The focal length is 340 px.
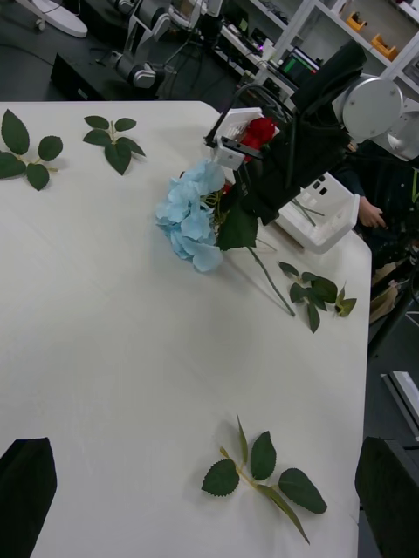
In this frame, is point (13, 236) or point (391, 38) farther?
point (391, 38)

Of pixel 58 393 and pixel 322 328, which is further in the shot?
pixel 322 328

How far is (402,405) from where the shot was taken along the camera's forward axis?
6.379 ft

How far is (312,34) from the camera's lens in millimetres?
4726

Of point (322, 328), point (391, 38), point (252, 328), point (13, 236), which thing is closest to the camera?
point (13, 236)

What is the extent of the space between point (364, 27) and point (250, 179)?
5.568 metres

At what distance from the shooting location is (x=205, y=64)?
4754 millimetres

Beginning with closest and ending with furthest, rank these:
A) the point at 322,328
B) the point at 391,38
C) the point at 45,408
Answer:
the point at 45,408, the point at 322,328, the point at 391,38

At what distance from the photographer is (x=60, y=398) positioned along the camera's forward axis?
0.293 m

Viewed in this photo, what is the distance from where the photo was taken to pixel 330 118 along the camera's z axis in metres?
0.422

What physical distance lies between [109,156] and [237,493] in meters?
0.521

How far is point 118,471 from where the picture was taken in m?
0.281

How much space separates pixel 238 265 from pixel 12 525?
1.723 ft

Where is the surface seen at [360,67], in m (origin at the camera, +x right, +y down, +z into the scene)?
(0.179, -0.249, 0.397)

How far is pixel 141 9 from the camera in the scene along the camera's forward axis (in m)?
2.068

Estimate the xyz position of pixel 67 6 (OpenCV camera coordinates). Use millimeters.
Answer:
(-1325, -2593, 3209)

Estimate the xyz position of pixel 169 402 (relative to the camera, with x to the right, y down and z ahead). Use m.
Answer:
(-0.038, 0.126, 0.348)

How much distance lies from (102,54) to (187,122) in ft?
9.383

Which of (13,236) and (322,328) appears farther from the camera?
(322,328)

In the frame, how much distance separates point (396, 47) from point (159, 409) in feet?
19.281

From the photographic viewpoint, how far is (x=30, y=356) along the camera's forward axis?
0.302 metres

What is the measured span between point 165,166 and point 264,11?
549.3 cm

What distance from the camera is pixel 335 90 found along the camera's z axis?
0.412 metres
